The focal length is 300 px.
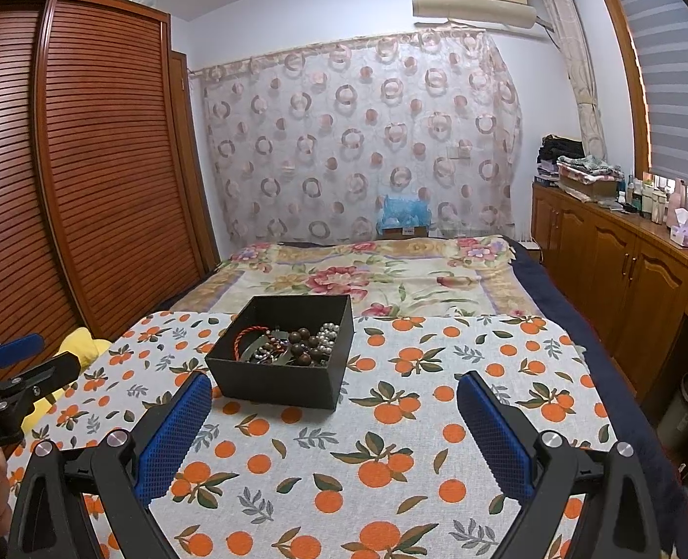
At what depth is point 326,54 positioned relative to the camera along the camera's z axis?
1701mm

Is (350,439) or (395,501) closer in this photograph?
(395,501)

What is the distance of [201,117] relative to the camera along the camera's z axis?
1.965m

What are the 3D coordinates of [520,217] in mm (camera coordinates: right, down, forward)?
(1320, -475, 1956)

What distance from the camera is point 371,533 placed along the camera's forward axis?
0.156m

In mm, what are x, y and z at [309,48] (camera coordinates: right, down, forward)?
(-226, -1646, 1688)

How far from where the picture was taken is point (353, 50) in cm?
166.6

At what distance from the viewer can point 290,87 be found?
183.1cm

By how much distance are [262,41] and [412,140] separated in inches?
54.13

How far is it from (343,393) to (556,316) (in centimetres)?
84.1

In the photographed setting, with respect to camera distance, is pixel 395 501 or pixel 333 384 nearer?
pixel 395 501

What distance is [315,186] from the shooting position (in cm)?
212.4

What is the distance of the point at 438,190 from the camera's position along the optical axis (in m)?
2.002

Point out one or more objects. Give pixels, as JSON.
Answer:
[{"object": "slatted wooden wardrobe", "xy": [67, 156]}]

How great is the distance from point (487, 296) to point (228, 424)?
0.934 m

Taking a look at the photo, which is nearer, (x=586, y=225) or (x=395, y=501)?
(x=395, y=501)

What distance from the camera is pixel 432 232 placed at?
2.065 metres

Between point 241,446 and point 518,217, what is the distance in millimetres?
2303
